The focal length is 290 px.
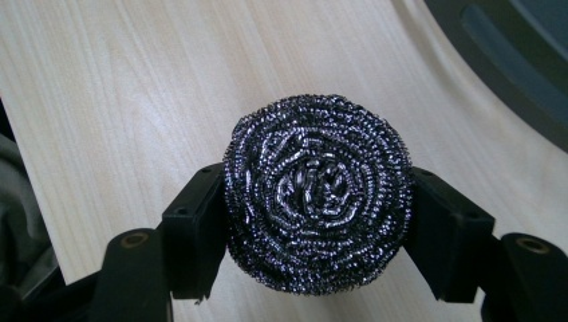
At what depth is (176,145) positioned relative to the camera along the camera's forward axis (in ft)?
0.51

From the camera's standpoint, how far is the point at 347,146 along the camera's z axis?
0.240ft

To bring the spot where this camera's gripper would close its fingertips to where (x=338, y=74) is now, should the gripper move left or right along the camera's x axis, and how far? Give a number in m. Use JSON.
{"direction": "right", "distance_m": 0.020}

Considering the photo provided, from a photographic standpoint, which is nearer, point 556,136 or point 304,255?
point 304,255

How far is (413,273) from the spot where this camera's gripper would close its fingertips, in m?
0.08

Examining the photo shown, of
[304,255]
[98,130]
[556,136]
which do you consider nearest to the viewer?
[304,255]

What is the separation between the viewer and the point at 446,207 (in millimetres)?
69

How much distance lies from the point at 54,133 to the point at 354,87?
0.17 meters

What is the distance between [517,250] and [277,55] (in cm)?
13.2

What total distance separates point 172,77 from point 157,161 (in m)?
0.05

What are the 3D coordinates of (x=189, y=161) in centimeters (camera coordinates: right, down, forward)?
(-4.9, 0.0, 15.3)

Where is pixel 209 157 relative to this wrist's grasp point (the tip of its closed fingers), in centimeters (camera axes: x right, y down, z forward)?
(-4.7, -1.0, 4.0)

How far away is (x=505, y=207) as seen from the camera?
14.0 centimetres

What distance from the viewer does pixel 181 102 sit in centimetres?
15.6

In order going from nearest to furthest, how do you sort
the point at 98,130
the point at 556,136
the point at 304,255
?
1. the point at 304,255
2. the point at 556,136
3. the point at 98,130

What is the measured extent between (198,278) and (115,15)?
0.540 ft

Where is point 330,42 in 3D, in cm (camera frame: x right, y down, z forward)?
(2.5, -6.3, 15.4)

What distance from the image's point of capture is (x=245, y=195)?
2.94 inches

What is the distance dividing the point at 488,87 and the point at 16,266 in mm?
366

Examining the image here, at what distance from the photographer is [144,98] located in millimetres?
158

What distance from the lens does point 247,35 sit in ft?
0.52

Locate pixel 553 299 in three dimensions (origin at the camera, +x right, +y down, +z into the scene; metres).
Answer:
(0.046, 0.023, 0.049)

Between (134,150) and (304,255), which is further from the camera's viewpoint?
(134,150)

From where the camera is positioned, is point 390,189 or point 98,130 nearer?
point 390,189

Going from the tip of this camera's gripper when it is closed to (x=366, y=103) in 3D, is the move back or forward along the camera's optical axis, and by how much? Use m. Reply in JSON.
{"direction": "forward", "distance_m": 0.037}

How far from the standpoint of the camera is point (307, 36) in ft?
0.51

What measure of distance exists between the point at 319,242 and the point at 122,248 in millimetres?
45
